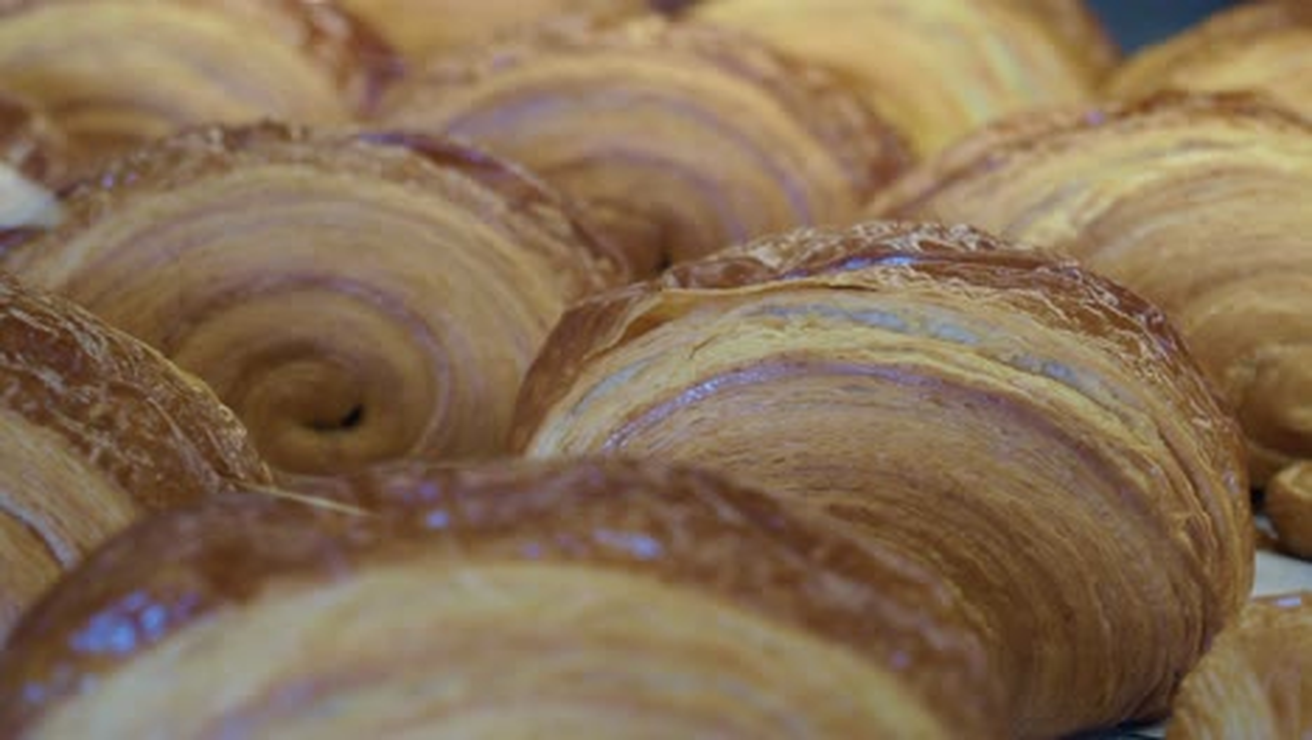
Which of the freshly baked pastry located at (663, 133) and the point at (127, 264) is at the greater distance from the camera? freshly baked pastry located at (663, 133)
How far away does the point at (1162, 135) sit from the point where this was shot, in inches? 19.6
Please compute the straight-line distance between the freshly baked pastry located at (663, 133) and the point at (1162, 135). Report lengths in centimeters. 10.9
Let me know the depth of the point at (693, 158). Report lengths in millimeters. 551
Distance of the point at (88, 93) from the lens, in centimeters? 58.4
